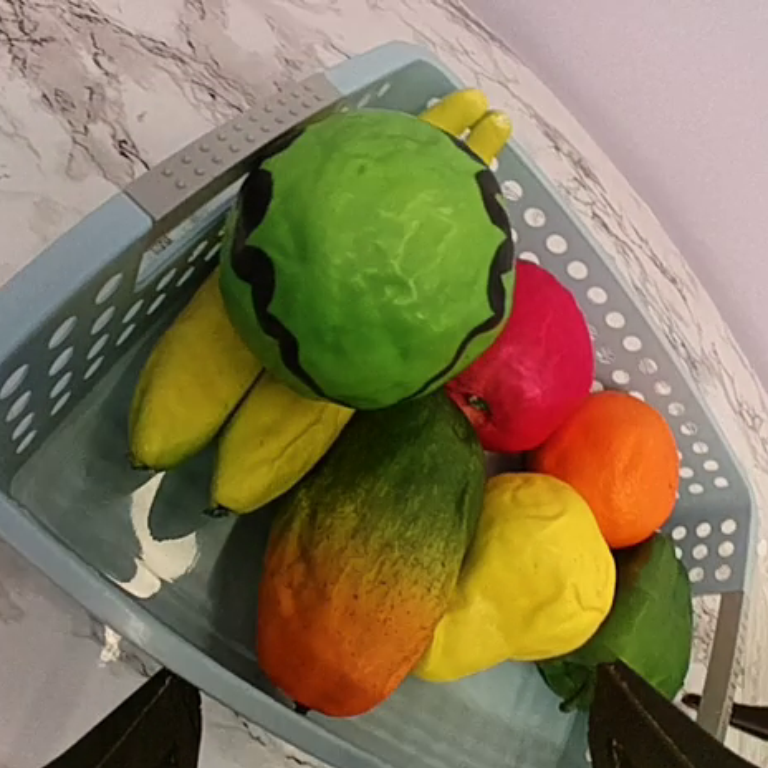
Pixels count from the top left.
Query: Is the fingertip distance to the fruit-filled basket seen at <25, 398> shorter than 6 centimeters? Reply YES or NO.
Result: NO
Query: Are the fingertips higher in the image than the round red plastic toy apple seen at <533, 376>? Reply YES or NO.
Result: NO
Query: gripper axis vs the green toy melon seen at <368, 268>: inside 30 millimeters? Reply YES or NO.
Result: NO
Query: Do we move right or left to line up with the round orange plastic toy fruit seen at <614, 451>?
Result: Right
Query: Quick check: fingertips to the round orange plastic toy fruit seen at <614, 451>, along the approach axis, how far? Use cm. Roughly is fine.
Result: 13 centimeters
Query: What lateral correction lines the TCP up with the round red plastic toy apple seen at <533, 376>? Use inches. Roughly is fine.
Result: 2 inches to the right
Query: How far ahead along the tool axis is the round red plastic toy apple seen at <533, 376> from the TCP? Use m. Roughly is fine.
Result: 0.12 meters
